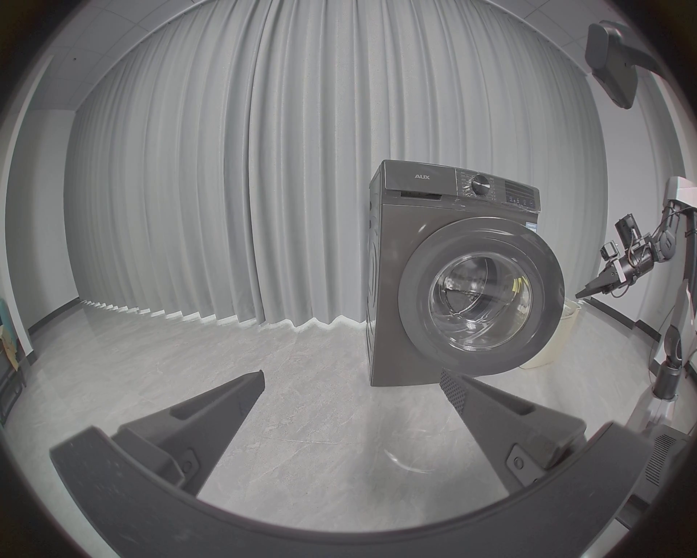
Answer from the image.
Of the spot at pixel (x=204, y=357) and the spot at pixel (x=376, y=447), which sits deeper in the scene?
The spot at pixel (x=204, y=357)
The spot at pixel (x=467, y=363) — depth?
668 mm
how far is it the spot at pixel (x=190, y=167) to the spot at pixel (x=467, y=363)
1801 mm
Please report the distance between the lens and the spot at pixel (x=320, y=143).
839 mm
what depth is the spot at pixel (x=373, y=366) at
686 mm
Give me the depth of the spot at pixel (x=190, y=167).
840 mm
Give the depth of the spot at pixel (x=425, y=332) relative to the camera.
627 mm
